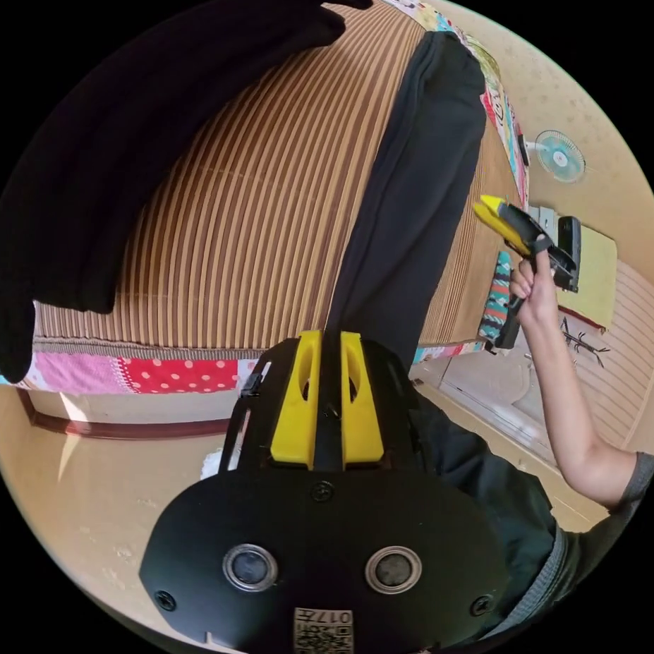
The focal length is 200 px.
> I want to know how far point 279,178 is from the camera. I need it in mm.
145 mm
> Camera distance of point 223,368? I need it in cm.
18.3 cm
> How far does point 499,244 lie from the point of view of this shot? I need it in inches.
19.6 in
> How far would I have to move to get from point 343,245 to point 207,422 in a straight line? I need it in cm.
117.2 cm
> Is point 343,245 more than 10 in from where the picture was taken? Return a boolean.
False
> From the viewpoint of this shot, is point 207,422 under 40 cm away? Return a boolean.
False
